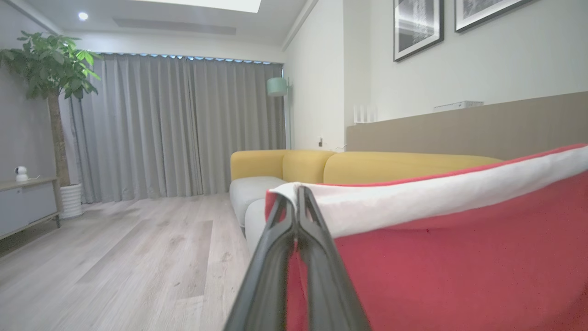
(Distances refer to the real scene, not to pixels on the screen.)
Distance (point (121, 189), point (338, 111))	3.19 metres
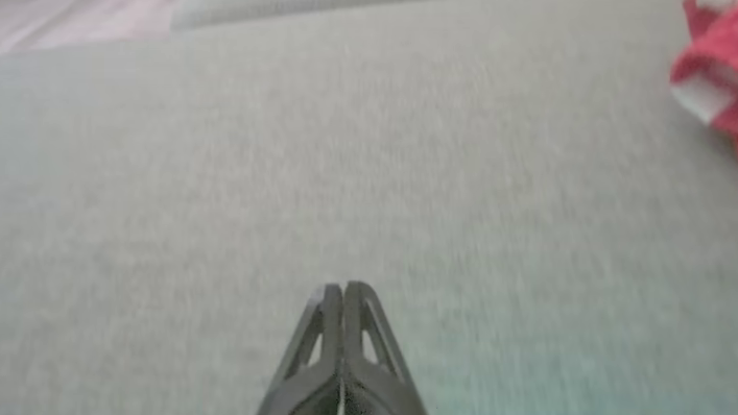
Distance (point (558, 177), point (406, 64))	0.11 metres
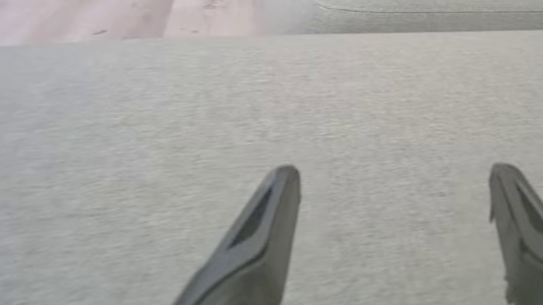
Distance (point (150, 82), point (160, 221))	0.12 metres
